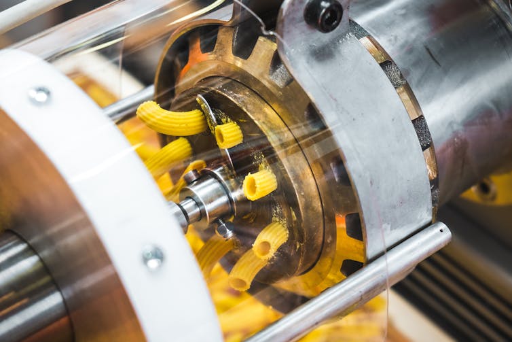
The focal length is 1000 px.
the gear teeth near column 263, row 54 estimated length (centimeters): 2
